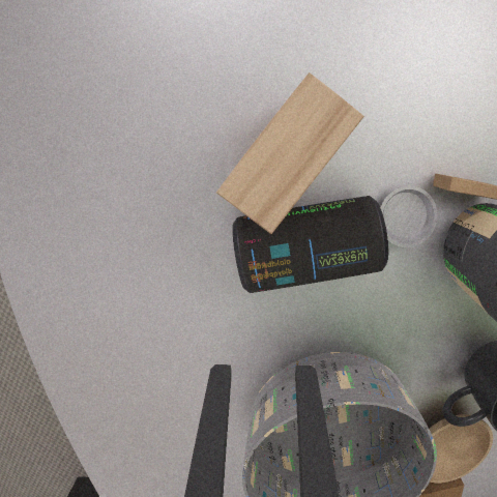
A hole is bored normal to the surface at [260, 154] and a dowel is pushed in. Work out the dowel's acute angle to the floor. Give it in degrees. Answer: 90°
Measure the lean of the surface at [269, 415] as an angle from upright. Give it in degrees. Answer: 2°
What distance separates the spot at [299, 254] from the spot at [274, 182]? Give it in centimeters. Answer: 10.5 cm
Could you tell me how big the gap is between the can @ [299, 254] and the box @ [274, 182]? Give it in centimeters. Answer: 0.6 cm
